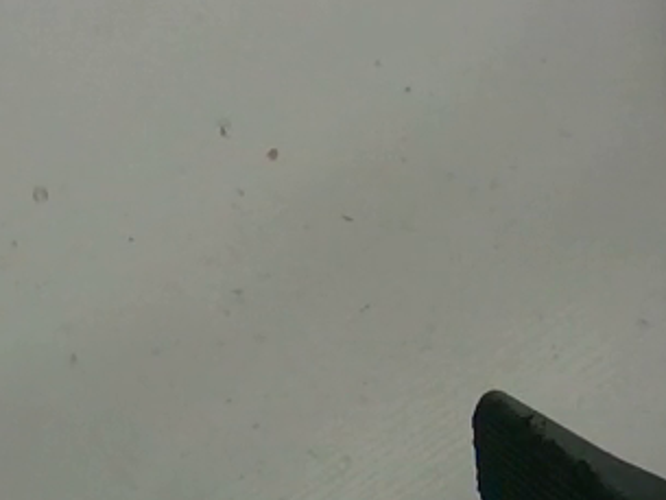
Query: Which is nearer to us in this shot, the spot at x=439, y=40 or the spot at x=167, y=468?
Result: the spot at x=167, y=468
Query: the spot at x=481, y=180 vs the spot at x=348, y=446, which is further away
Result: the spot at x=481, y=180
Query: The spot at x=608, y=182 is how far from the camera?
Result: about 0.389 meters
Query: Nearer to camera: the spot at x=31, y=33, or the spot at x=36, y=278?
Result: the spot at x=36, y=278
Query: how far the spot at x=31, y=33 from the spot at x=608, y=182
Result: about 0.286 meters
